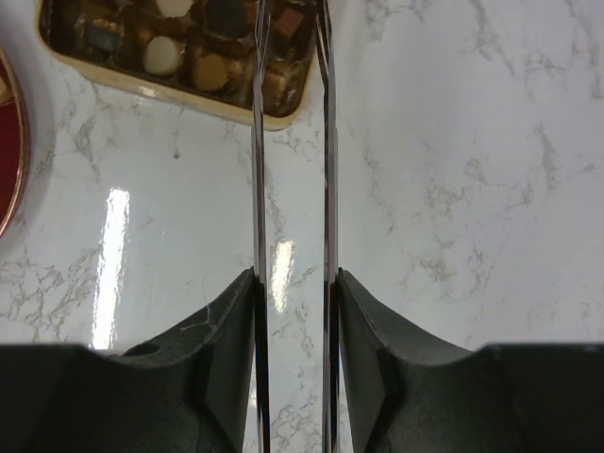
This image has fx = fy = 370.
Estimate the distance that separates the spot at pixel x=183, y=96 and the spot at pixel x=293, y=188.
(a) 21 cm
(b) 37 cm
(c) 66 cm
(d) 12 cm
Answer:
(d) 12 cm
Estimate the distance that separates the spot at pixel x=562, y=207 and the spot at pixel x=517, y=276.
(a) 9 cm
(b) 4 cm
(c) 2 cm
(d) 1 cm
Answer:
(a) 9 cm
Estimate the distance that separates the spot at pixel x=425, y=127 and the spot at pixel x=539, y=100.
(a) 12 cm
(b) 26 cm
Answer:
(a) 12 cm
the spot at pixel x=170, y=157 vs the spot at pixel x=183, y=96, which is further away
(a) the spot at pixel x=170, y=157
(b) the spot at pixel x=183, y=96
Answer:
(a) the spot at pixel x=170, y=157
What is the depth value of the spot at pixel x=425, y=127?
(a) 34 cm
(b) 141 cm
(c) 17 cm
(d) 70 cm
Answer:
(a) 34 cm
